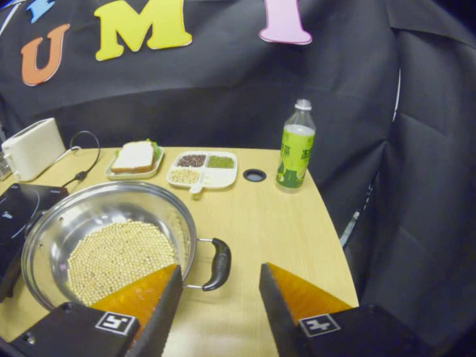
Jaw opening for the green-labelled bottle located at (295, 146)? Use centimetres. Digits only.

6.1

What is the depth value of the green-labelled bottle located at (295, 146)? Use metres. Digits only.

0.369

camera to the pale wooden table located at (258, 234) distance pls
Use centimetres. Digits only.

34.0

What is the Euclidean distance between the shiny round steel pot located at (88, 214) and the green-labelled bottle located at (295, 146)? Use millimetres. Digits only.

401

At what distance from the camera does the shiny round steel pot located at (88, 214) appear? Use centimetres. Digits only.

31.3

